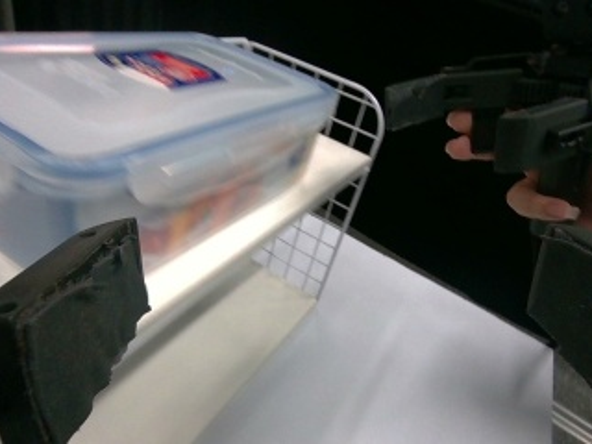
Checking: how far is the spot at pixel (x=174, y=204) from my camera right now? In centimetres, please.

18.6 cm

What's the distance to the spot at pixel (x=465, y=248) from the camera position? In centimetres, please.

113.4 cm

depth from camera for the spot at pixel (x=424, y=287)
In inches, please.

21.7 in

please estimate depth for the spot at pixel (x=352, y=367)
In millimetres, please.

414 mm

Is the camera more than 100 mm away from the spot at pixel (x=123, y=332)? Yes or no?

No

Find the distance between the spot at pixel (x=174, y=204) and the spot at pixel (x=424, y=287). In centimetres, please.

44.4 cm

